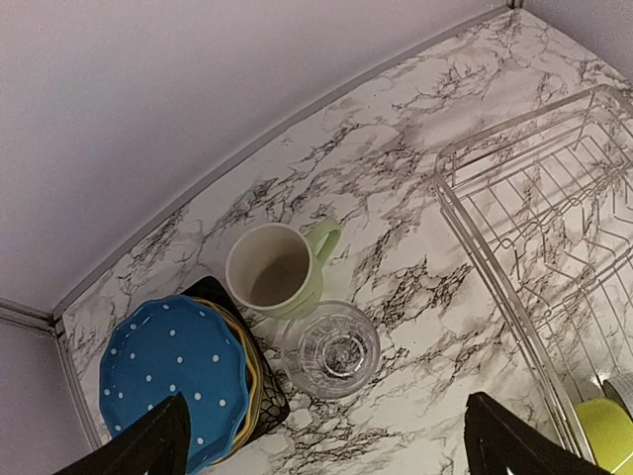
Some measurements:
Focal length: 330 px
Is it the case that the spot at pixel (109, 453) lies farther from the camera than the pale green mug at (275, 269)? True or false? false
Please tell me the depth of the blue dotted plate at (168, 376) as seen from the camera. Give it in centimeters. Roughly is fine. The depth is 32 centimeters.
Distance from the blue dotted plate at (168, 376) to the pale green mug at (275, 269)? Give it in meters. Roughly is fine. About 0.17 meters, straight-line.
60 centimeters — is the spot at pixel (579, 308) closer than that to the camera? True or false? true
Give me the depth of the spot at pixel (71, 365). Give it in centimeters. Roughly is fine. 41 centimeters or so.
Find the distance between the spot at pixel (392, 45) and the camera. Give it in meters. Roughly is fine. Close to 0.50 meters.
